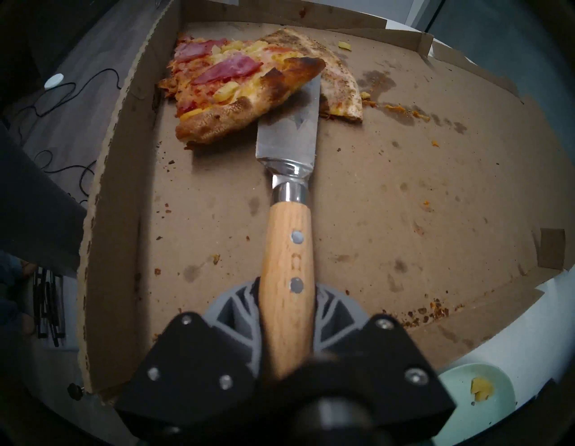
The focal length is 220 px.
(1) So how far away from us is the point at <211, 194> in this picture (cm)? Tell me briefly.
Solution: The estimated depth of the point at <211, 194> from the camera is 15.8 cm.
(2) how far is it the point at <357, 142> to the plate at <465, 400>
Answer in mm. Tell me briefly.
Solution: The distance from the point at <357, 142> to the plate at <465, 400> is 241 mm.
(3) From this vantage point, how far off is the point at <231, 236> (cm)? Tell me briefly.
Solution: From the lens, the point at <231, 236> is about 14.8 cm away.
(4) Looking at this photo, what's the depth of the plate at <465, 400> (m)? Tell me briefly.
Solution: Looking through the camera, the plate at <465, 400> is about 0.122 m away.
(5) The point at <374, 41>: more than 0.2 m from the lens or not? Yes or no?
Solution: Yes.
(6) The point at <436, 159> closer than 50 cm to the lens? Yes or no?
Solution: Yes.
